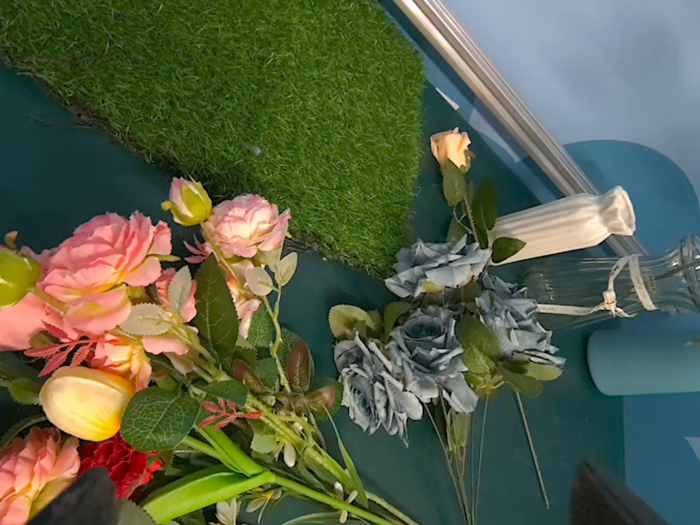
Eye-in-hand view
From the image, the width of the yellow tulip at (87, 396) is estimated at 40 millimeters.
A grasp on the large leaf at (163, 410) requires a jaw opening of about 34 millimeters.
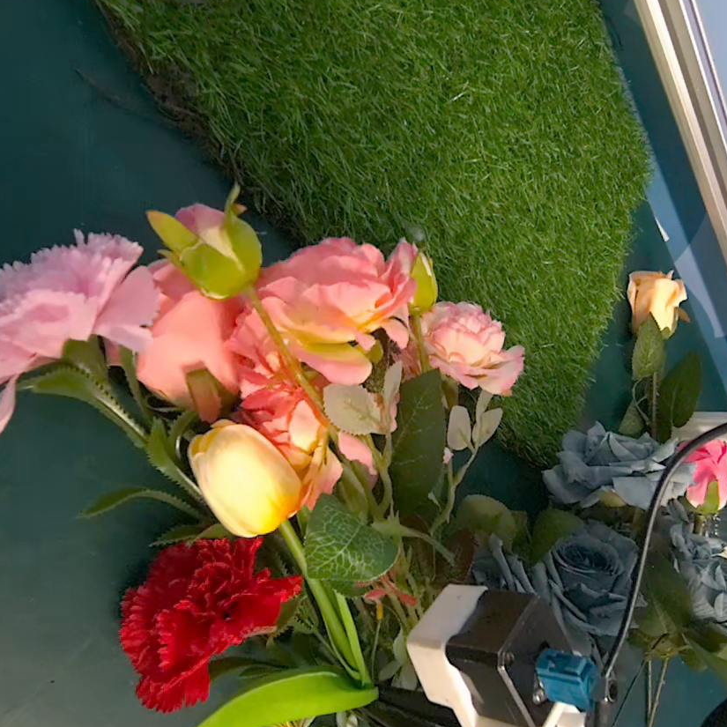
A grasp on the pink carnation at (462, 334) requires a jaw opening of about 34 millimeters.
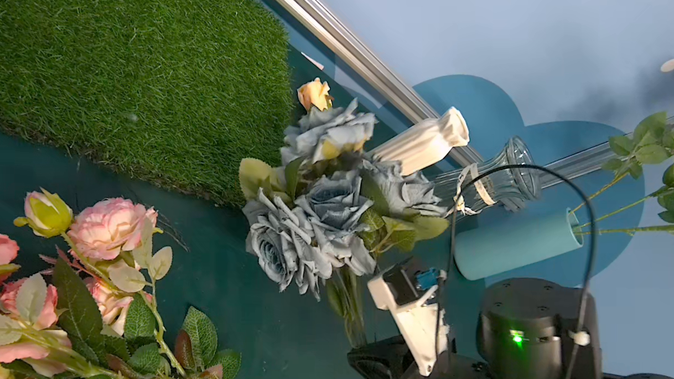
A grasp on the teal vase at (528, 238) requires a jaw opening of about 87 millimeters.
